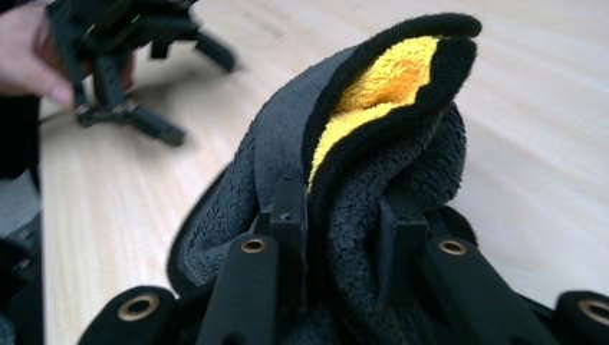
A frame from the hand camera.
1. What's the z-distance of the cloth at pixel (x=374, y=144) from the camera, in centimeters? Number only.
8.1
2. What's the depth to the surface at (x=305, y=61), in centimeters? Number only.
28.6
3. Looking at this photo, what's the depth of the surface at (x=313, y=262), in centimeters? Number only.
8.3
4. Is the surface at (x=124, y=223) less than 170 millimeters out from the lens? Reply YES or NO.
NO
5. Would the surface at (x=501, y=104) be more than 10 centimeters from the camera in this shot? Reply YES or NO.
YES
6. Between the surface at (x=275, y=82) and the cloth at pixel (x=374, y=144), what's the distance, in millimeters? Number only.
215
